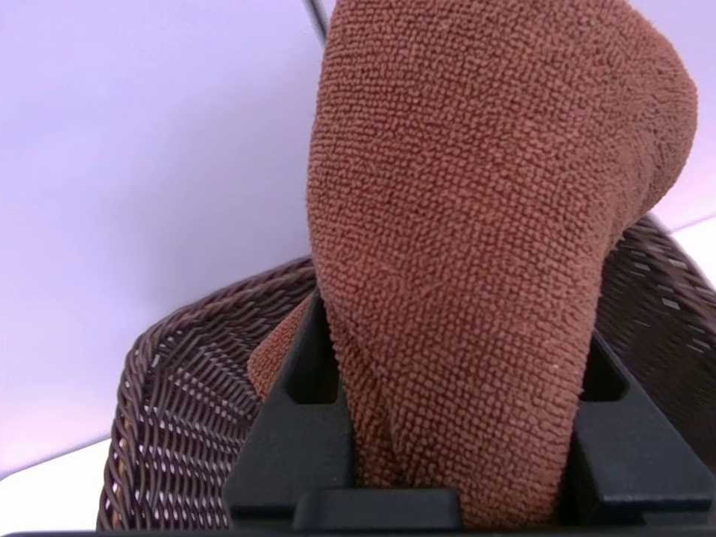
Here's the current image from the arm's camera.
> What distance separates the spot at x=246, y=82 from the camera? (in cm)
From the viewpoint of this photo, the spot at x=246, y=82 is 22.2 centimeters away.
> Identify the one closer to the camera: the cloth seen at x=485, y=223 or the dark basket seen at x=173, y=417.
Between the dark basket seen at x=173, y=417 and the cloth seen at x=485, y=223, the nearer to the camera turns out to be the cloth.
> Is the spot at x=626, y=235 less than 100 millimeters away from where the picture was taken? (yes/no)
no
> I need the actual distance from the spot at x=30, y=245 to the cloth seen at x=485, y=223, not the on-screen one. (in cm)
From the spot at x=30, y=245 to the cloth seen at x=485, y=223 it is 27.8 centimeters.
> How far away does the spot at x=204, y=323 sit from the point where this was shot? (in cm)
The z-distance from the camera to the spot at x=204, y=323 is 29.8 centimeters.
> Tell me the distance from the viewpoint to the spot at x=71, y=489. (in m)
From the viewpoint of this photo, the spot at x=71, y=489 is 0.385 meters away.
